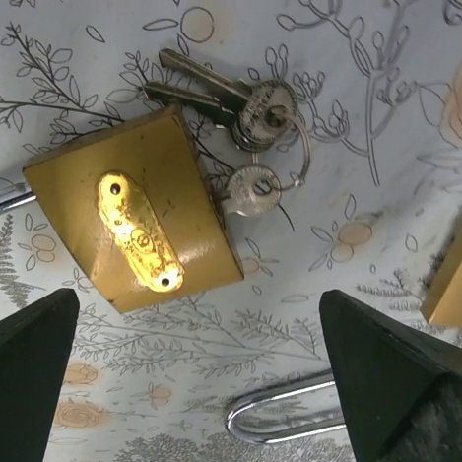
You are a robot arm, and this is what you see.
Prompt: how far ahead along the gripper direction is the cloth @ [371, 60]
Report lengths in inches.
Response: 1.4 inches.

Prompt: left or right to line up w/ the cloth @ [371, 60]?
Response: Right.

